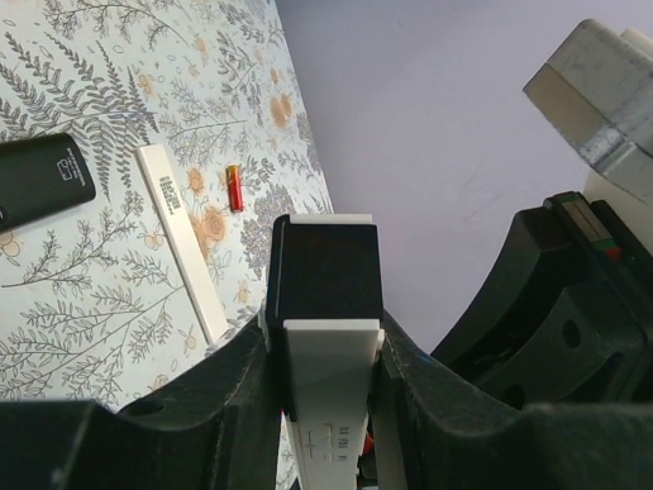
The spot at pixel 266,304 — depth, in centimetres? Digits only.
9.6
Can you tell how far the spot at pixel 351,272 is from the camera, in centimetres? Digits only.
10.0
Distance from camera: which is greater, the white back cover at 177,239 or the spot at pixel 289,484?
spot at pixel 289,484
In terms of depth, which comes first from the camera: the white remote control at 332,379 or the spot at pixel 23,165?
white remote control at 332,379
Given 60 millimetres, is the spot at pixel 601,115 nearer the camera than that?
no
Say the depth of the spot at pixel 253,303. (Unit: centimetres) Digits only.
45.1
